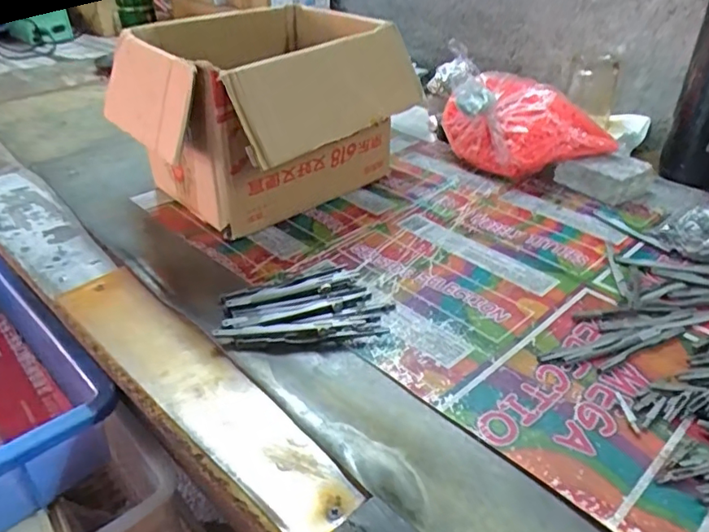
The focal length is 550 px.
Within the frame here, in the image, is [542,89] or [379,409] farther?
[542,89]

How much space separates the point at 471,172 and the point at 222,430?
40.8cm

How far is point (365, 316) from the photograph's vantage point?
40.0 cm

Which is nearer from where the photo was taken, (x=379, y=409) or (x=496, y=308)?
(x=379, y=409)

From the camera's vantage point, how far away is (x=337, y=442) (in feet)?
1.000

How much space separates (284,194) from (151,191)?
15.8 cm

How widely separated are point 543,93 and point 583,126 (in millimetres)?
55

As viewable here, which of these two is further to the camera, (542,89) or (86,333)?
(542,89)

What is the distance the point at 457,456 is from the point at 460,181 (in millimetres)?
346

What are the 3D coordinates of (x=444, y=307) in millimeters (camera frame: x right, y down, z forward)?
(67, 31, 414)

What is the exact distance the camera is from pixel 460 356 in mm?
372

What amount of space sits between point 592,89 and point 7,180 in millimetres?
655

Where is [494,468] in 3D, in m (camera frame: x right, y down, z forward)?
(0.076, 0.109, 0.300)

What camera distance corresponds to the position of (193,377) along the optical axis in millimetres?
350

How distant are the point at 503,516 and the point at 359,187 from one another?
0.364 metres

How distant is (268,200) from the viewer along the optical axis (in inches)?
19.54

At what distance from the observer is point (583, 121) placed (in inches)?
22.28

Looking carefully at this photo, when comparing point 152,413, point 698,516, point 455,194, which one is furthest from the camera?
point 455,194

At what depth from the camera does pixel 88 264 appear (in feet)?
1.515

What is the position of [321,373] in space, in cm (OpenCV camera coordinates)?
(-2.1, 6.9, 35.7)

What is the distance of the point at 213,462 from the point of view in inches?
11.77

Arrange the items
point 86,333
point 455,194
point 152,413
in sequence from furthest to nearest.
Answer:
point 455,194, point 86,333, point 152,413

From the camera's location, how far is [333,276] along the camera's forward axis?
43.3 cm
